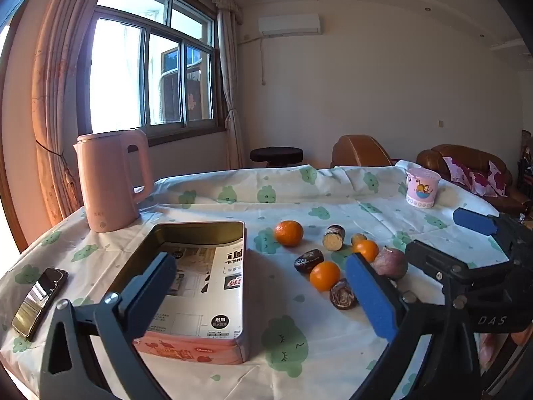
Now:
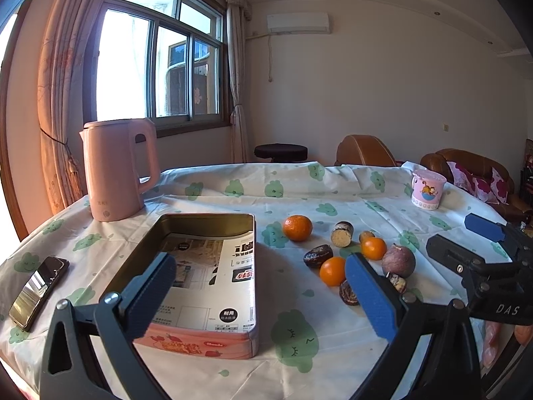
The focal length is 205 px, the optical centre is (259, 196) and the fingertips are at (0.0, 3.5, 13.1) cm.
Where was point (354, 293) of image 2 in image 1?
[345, 297]
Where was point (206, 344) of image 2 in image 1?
[197, 350]
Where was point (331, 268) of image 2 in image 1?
[321, 273]
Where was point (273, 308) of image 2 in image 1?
[263, 314]
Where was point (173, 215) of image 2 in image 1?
[166, 224]
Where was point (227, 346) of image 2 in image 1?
[217, 352]
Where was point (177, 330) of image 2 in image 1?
[170, 336]
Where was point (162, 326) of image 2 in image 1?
[156, 334]
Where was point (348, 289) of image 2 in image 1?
[338, 293]
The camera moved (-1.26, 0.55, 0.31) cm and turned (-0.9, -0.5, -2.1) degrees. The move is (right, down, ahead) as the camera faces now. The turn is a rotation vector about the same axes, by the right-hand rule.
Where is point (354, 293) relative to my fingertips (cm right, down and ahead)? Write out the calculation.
In image 1: (345, 297)
Lens distortion: too large to triangulate
Estimated depth ≈ 18.3 cm
Right of the camera ≈ 10.0 cm
Down from the camera ≈ 10.3 cm
Offset = (right, down, depth) - fingertips = (10.0, 10.3, 18.3) - (0.0, 3.5, 13.1) = (10.0, 6.8, 5.2) cm
Would the fingertips close on that exact spot? no
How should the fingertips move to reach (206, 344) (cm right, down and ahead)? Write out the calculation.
In image 1: (197, 350)
Lens distortion: too large to triangulate
Estimated depth ≈ 12.5 cm
Right of the camera ≈ -4.1 cm
Down from the camera ≈ 11.6 cm
Offset = (right, down, depth) - fingertips = (-4.1, 11.6, 12.5) - (0.0, 3.5, 13.1) = (-4.1, 8.1, -0.6) cm
Would the fingertips close on that exact spot? no
